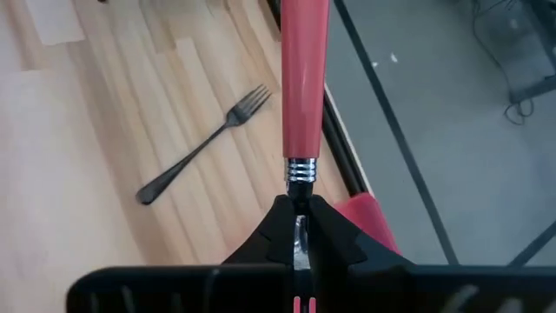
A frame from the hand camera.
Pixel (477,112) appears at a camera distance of 1.88 m.
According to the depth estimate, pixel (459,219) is 1.62 m from the camera.
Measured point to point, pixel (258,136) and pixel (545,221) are 2.45 m apart.
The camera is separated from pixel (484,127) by 1.88 m.
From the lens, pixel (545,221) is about 1.90 m away.
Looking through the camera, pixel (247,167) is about 0.36 m away.
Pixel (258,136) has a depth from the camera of 0.38 m.
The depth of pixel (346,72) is 1.54 m.
